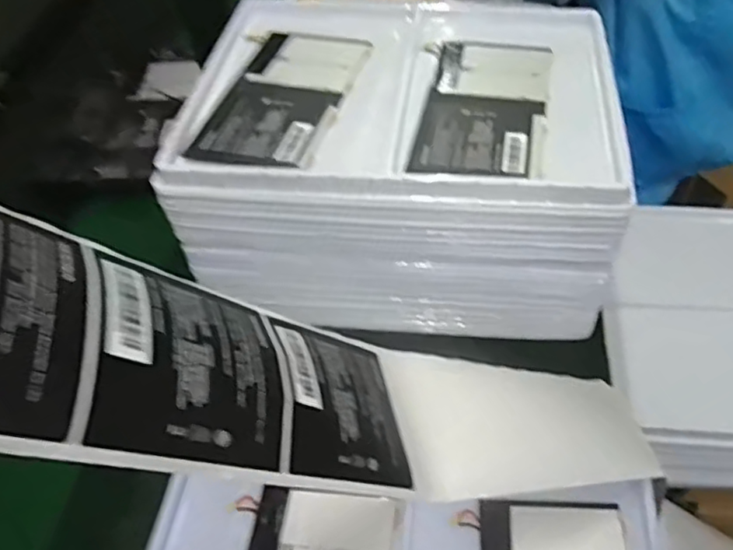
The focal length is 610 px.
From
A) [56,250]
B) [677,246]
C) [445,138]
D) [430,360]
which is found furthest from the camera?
[677,246]

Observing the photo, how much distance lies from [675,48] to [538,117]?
21.72 inches

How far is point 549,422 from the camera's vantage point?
1.280 feet

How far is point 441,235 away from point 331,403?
0.649 feet

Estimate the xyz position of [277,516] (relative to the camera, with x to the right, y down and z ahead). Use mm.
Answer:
(-57, 157, 398)

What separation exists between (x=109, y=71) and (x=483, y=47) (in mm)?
472

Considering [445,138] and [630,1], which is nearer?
[445,138]

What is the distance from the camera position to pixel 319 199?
429 millimetres

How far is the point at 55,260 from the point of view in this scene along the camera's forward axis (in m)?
0.214

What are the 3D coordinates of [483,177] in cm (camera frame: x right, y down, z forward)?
(7.7, -6.3, 39.9)

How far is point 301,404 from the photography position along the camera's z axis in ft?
0.860

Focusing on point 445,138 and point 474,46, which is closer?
point 445,138

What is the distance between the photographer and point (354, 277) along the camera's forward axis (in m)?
0.485

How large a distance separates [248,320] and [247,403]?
0.043 meters

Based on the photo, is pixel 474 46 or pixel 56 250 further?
pixel 474 46

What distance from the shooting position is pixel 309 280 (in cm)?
48.9

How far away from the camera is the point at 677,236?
739 millimetres

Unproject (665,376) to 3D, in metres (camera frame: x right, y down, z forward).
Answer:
(0.335, 0.114, 0.652)

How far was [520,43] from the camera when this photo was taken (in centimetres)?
51.7

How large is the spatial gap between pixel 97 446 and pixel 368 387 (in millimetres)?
144

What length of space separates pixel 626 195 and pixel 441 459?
21.0cm

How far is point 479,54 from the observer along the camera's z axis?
508 mm

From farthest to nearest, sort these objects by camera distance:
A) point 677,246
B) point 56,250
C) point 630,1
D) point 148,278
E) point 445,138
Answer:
point 630,1 → point 677,246 → point 445,138 → point 148,278 → point 56,250
